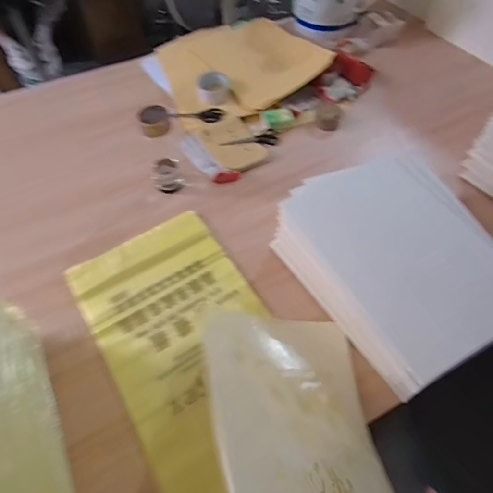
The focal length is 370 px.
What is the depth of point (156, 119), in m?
0.736
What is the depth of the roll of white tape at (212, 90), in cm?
103.3
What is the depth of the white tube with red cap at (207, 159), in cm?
91.1
